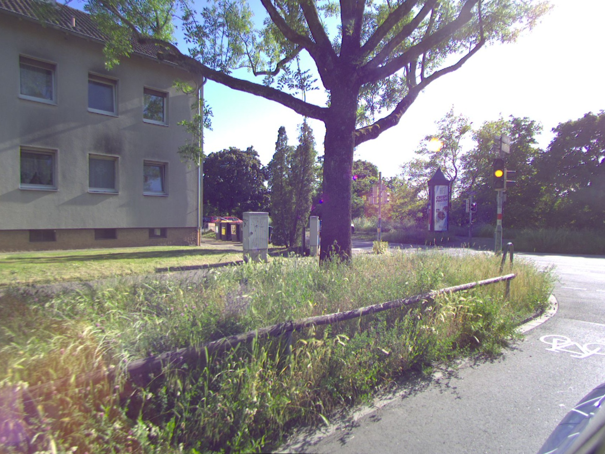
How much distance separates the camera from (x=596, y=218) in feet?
115

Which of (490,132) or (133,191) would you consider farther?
(490,132)

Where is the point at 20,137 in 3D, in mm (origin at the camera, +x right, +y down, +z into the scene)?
(-8918, -2708, 11373)

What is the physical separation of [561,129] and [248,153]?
3826 centimetres

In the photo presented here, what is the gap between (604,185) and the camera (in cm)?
3396

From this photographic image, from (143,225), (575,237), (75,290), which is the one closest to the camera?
(75,290)

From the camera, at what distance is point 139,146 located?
46.4 feet

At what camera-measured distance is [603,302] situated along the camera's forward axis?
740cm

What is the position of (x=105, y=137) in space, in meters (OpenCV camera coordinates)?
(-7.17, -3.13, 13.23)

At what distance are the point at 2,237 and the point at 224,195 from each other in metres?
44.7

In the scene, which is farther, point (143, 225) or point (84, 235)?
point (143, 225)

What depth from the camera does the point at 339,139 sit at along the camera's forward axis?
6622mm

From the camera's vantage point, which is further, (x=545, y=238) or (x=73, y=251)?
(x=545, y=238)

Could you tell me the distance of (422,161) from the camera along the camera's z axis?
4045 centimetres

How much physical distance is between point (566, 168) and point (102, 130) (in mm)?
37838

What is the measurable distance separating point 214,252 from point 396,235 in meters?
20.2

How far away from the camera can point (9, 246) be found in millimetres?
11283

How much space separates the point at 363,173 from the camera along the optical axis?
5558 cm

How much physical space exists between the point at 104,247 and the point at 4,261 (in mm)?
4620

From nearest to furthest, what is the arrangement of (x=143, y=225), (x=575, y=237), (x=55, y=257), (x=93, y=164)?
(x=55, y=257), (x=93, y=164), (x=143, y=225), (x=575, y=237)

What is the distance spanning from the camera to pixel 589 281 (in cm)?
1021

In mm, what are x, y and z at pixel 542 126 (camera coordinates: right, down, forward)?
(23296, -9473, 37872)

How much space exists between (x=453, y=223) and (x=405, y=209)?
309 inches
